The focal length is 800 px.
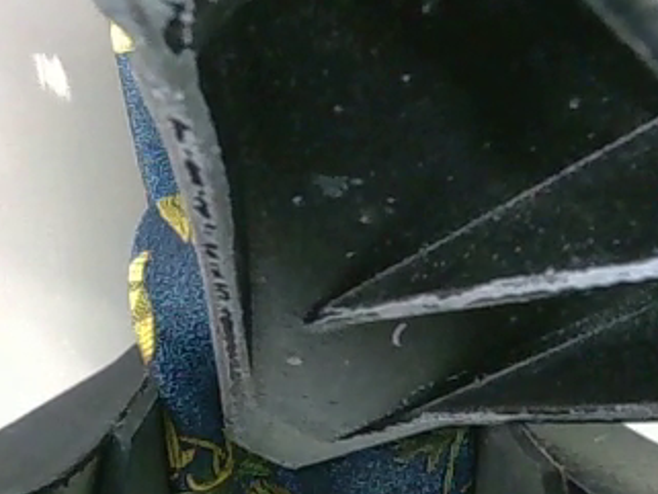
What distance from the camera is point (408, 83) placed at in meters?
0.057

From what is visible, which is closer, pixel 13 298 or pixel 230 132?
pixel 230 132

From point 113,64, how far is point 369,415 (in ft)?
0.270

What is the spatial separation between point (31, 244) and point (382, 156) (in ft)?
0.346

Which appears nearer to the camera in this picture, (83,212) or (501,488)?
(501,488)

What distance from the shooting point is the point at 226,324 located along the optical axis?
87 mm

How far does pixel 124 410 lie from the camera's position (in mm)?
93

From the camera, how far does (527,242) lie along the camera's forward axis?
0.211 ft

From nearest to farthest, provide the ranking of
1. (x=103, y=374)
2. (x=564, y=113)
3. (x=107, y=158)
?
(x=564, y=113)
(x=103, y=374)
(x=107, y=158)

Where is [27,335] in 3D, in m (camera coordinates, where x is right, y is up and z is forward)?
(-0.058, -0.017, 0.154)

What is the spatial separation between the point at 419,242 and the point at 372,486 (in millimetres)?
55

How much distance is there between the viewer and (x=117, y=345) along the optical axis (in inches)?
6.10

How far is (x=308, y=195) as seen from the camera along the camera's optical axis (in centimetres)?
6.8

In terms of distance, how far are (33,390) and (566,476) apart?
0.381ft

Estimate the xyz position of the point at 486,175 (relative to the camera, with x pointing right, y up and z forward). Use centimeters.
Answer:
(1.2, 0.6, 6.3)

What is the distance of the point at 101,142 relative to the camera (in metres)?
0.145

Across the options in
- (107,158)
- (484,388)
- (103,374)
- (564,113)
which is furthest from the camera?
(107,158)

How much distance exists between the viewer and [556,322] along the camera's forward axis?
0.076 metres

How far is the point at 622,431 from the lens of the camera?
8.8cm

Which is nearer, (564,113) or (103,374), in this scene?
(564,113)

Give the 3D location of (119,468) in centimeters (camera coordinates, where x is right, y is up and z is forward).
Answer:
(-2.1, -2.3, 8.2)
